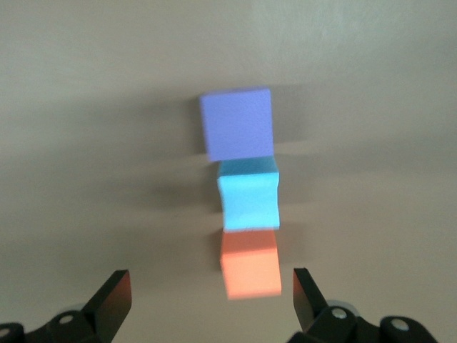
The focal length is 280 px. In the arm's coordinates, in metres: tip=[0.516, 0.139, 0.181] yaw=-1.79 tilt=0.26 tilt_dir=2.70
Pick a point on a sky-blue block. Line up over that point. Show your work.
Sky-blue block: at (248, 181)
Going straight down, the gripper lands at: (225, 189)
Error right in the picture ≈ 0.023 m
Error up in the picture ≈ 0.008 m
Picture right, in the arm's axes = (cos(yaw), sin(yaw)) = (cos(-1.79), sin(-1.79)) = (-0.217, -0.976)
Picture up, in the arm's axes = (-sin(yaw), cos(yaw)) = (0.976, -0.217)
Move = error right · picture right + error up · picture up = 0.023 · (-0.217, -0.976) + 0.008 · (0.976, -0.217) = (0.003, -0.024) m
Target = tip + move = (0.516, 0.139) + (0.003, -0.024) = (0.519, 0.115) m
Length of the move = √(0.003² + (-0.024)²) = 0.024 m
Already lined up (within 0.02 m)? 0.024 ≥ 0.02, so no
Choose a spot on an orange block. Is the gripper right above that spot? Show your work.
Orange block: at (250, 264)
Going straight down, the gripper lands at: (225, 189)
Error right in the picture ≈ 0.027 m
Error up in the picture ≈ -0.091 m
Picture right, in the arm's axes = (cos(yaw), sin(yaw)) = (cos(-1.79), sin(-1.79)) = (-0.217, -0.976)
Picture up, in the arm's axes = (-sin(yaw), cos(yaw)) = (0.976, -0.217)
Move = error right · picture right + error up · picture up = 0.027 · (-0.217, -0.976) + (-0.091) · (0.976, -0.217) = (-0.095, -0.007) m
Target = tip + move = (0.516, 0.139) + (-0.095, -0.007) = (0.421, 0.132) m
Length of the move = √((-0.095)² + (-0.007)²) = 0.095 m
Lined up (within 0.02 m)? 0.095 ≥ 0.02, so no
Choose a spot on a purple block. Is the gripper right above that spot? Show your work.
Purple block: at (235, 114)
Going straight down, the gripper lands at: (225, 189)
Error right in the picture ≈ 0.011 m
Error up in the picture ≈ 0.074 m
Picture right, in the arm's axes = (cos(yaw), sin(yaw)) = (cos(-1.79), sin(-1.79)) = (-0.217, -0.976)
Picture up, in the arm's axes = (-sin(yaw), cos(yaw)) = (0.976, -0.217)
Move = error right · picture right + error up · picture up = 0.011 · (-0.217, -0.976) + 0.074 · (0.976, -0.217) = (0.070, -0.027) m
Target = tip + move = (0.516, 0.139) + (0.070, -0.027) = (0.586, 0.112) m
Length of the move = √(0.070² + (-0.027)²) = 0.075 m
Lined up (within 0.02 m)? 0.075 ≥ 0.02, so no
